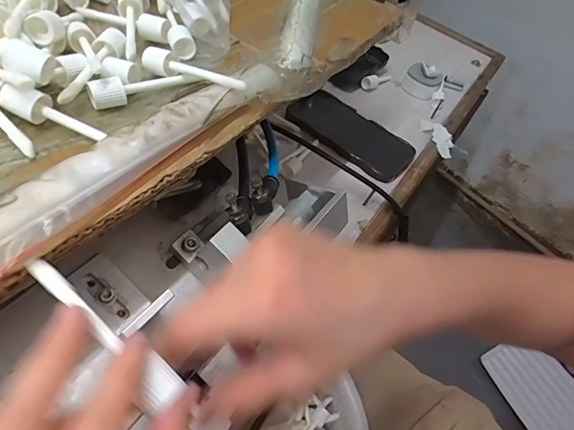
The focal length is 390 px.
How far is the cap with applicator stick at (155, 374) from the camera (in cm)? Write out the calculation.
Edges: (28, 261), (171, 405)
True size across the line of sight ≈ 8.2 cm
Size in pixels = √((171 - 28)² + (405 - 261)²) = 203 px
Distance = focal length · true size / size in pixels = 390 · 8.2 / 203 = 15.8 cm
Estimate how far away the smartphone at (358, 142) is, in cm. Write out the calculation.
Edges: (299, 100), (405, 169)
True size across the line of sight ≈ 16.3 cm
Size in pixels = √((405 - 299)² + (169 - 100)²) = 126 px
Distance = focal length · true size / size in pixels = 390 · 16.3 / 126 = 50.5 cm
